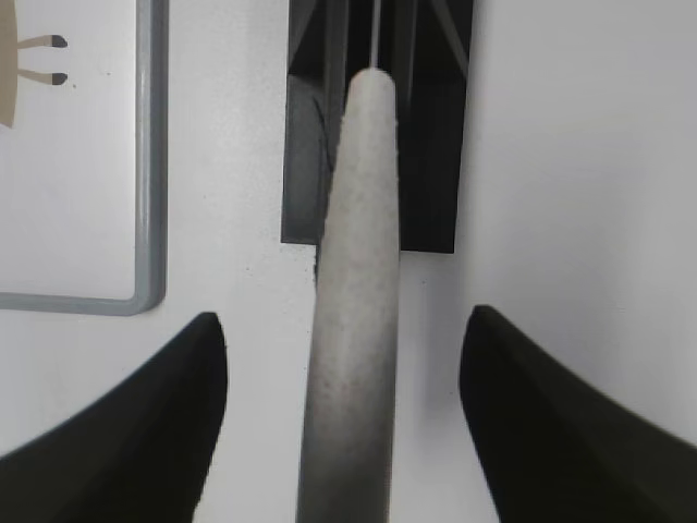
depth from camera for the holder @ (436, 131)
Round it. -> I'd estimate 23 centimeters.
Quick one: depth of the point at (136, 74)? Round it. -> Around 24 centimeters.
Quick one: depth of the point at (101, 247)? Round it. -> Approximately 25 centimeters.
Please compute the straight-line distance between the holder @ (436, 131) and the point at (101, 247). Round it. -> 16 centimeters
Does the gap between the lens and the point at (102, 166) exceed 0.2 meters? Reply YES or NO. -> YES
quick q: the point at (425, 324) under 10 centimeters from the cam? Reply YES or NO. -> NO
